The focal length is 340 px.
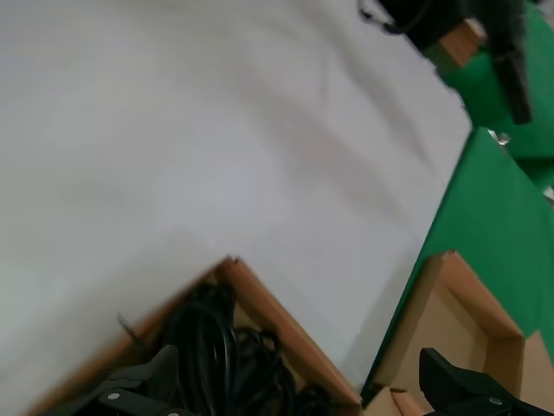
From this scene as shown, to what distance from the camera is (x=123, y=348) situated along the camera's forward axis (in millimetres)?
233

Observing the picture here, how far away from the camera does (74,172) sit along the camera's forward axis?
300 mm

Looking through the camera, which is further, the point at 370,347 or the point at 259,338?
the point at 370,347

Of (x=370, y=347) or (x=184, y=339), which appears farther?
(x=370, y=347)

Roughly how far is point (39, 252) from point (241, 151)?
0.23 meters

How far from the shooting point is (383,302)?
44.9 centimetres

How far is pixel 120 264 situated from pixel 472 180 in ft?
2.31

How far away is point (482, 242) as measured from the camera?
25.58 inches

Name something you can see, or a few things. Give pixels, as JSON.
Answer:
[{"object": "cables", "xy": [211, 342]}]

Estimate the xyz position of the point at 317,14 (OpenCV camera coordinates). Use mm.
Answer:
(72, -369, 635)

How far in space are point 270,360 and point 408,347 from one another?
17.5 centimetres

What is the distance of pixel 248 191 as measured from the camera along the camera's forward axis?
0.40 meters

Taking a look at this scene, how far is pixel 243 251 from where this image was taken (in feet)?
1.20

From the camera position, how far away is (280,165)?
441 mm

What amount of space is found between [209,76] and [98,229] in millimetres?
241

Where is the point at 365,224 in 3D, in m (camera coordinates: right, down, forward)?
(0.125, 0.020, 0.487)

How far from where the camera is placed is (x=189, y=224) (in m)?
0.34

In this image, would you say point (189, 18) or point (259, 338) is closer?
point (259, 338)
